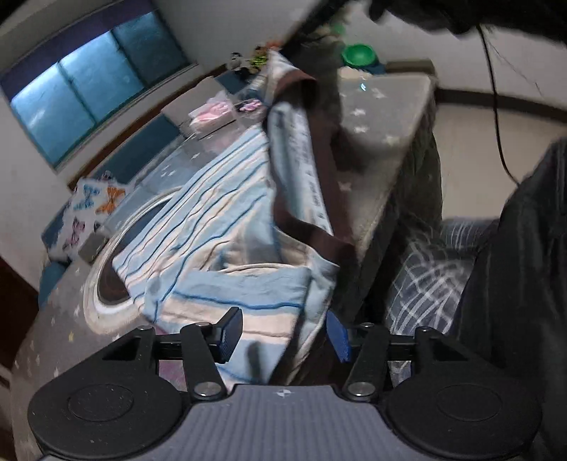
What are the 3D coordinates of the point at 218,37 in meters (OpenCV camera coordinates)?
(-0.714, -2.276, 2.070)

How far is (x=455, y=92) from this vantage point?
142.6 centimetres

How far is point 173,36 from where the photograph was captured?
7.345 ft

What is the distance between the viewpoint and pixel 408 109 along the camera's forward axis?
0.35 m

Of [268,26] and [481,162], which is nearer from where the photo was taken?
[481,162]

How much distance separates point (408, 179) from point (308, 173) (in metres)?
0.18

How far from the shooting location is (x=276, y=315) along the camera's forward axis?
178 millimetres

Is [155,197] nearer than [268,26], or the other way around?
[155,197]

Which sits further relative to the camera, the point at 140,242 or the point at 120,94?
the point at 120,94

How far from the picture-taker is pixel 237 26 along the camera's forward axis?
6.166ft

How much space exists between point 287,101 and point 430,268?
23.0cm

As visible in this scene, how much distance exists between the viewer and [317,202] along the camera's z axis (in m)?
0.19

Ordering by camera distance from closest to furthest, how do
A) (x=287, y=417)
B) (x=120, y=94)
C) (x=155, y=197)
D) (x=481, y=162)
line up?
1. (x=287, y=417)
2. (x=155, y=197)
3. (x=481, y=162)
4. (x=120, y=94)

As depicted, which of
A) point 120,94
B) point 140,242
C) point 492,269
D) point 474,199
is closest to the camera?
point 492,269

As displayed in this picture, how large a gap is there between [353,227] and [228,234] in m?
0.14

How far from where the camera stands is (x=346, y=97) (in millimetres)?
480

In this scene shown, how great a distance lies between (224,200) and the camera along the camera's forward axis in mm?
365

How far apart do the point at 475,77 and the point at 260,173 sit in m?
2.01

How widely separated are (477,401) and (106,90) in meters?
3.25

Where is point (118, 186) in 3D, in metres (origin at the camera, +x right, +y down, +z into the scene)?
(-1.118, -0.425, 1.477)

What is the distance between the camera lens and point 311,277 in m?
0.19

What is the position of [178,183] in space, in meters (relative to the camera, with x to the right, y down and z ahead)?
(-0.231, -0.144, 0.524)

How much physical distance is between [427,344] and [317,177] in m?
0.14
